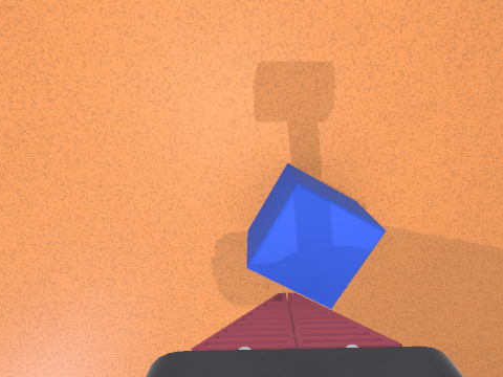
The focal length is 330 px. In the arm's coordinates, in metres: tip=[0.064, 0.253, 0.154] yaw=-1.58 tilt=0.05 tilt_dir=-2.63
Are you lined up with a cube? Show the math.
Cube: at (310, 237)
Spot straight below the gripper: (277, 252)
Offset right in the picture ≈ 0.013 m
Offset up in the picture ≈ 0.033 m
Picture right, in the arm's axes = (cos(yaw), sin(yaw)) = (cos(-1.58), sin(-1.58)) = (-0.009, -1.000)
Picture up, in the arm's axes = (-sin(yaw), cos(yaw)) = (1.000, -0.009)
Move = offset right * picture right + offset up * picture up = 0.013 * (-0.009, -1.000) + 0.033 * (1.000, -0.009) = (0.033, -0.013) m
Goal = tip + move = (0.064, 0.253) + (0.033, -0.013) = (0.097, 0.240) m
Length of the move = sqrt(0.033^2 + (-0.013)^2) = 0.035 m
Lined up (within 0.02 m)? 0.035 >= 0.02, so no
